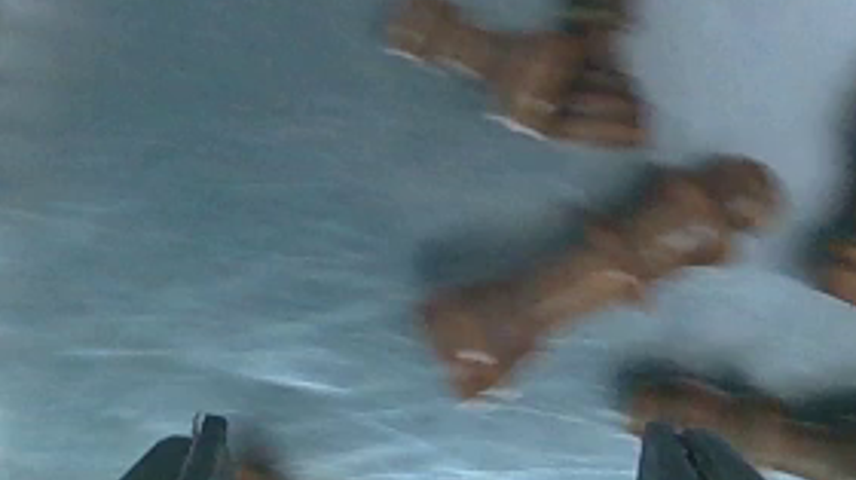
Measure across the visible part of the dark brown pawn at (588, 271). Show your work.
True size ≈ 5.4 cm
Edges: (439, 353), (769, 174)
Size in the image = sqrt((769 - 439)^2 + (353 - 174)^2) = 375 px
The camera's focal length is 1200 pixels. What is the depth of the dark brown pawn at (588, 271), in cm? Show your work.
Depth = focal length * true size / size in the image = 1200 * 5.4 / 375 = 17.3 cm
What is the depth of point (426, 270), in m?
0.184
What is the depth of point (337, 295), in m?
0.185
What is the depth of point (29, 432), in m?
0.187
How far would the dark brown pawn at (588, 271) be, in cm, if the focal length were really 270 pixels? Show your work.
Depth = focal length * true size / size in the image = 270 * 5.4 / 375 = 3.9 cm
